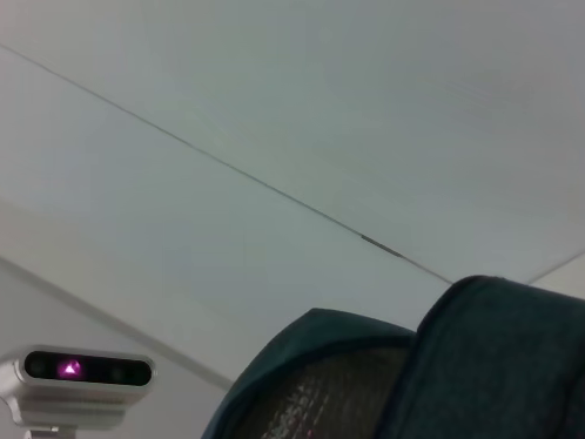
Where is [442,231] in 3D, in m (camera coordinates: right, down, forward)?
(0.127, 0.010, 0.609)

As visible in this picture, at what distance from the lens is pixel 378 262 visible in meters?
0.685

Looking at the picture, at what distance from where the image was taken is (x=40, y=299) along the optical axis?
131.2 cm

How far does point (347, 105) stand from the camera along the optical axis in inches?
20.56

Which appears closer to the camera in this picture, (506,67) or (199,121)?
(506,67)

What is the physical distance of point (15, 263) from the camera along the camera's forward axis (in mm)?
1311

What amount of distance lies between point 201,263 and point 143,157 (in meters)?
0.195

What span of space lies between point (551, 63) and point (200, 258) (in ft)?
1.720

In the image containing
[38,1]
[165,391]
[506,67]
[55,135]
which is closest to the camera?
[506,67]

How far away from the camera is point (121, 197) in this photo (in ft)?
2.694

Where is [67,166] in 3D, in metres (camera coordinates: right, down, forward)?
(-0.262, -0.062, 0.822)

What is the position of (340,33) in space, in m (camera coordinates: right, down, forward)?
(0.031, -0.123, 0.468)

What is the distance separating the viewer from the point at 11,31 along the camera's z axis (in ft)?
2.092

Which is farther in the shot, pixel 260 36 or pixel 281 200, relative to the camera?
pixel 281 200

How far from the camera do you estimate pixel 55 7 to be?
57.8 centimetres

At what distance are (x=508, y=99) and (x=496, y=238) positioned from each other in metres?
0.162

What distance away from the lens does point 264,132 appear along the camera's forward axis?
0.592 metres

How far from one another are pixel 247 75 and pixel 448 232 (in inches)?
8.53

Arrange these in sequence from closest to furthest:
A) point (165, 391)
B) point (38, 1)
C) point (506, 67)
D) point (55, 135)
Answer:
point (506, 67) → point (38, 1) → point (55, 135) → point (165, 391)

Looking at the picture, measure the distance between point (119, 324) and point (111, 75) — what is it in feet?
2.449

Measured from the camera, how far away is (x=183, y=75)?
0.576m

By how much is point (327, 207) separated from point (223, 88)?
149 millimetres
